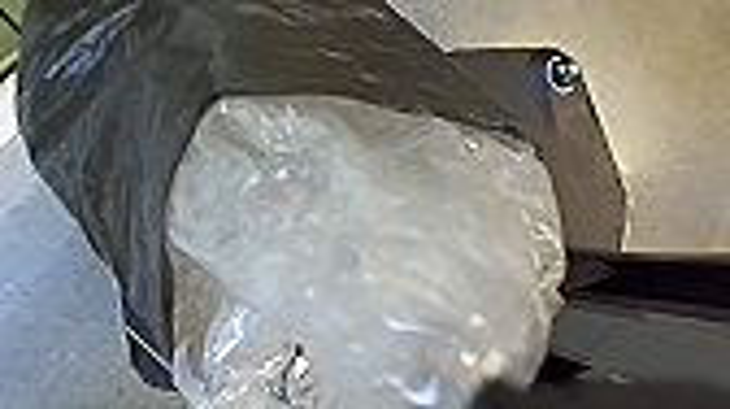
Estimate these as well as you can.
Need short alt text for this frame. Clear crumpled plastic against dark plastic
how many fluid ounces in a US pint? 16 US fl oz
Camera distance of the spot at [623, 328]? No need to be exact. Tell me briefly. Roughly 192 mm from the viewpoint.
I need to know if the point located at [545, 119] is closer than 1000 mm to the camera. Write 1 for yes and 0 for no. 1
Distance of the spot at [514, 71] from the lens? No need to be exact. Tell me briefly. About 537 mm.
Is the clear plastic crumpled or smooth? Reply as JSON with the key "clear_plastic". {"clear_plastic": "crumpled"}
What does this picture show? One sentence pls A blurry close-up of a bunch of shiny clear plastic with dark, glossy plastic around it, next to a dark grey part with a round shiny fastener-like spot at its corner.
